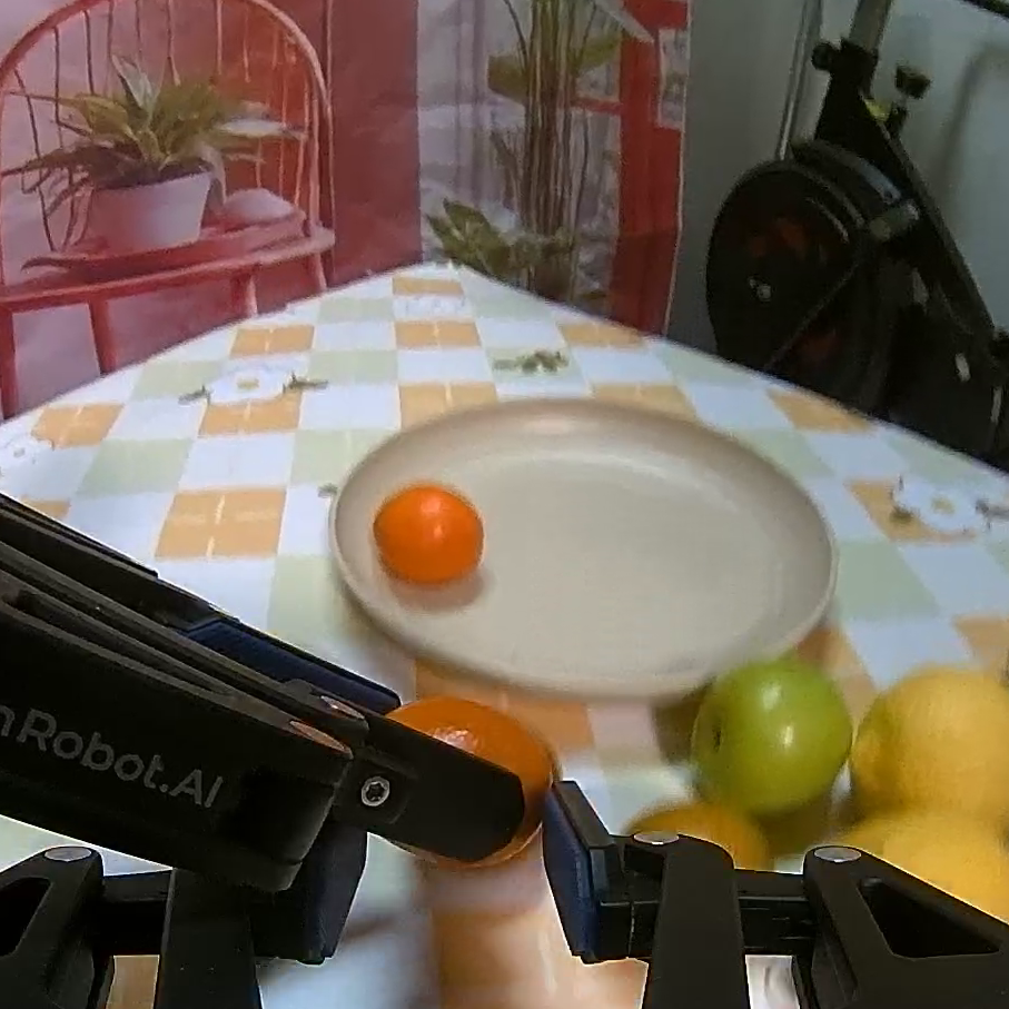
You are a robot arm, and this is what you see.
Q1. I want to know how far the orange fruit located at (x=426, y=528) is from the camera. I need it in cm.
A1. Close to 29.9 centimetres.

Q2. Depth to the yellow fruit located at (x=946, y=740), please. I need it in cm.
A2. The yellow fruit located at (x=946, y=740) sits about 19.5 centimetres away.

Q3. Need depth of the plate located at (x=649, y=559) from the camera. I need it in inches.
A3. It's about 13.0 inches away.

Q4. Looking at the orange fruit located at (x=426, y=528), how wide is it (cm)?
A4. My estimate is 4.1 centimetres.

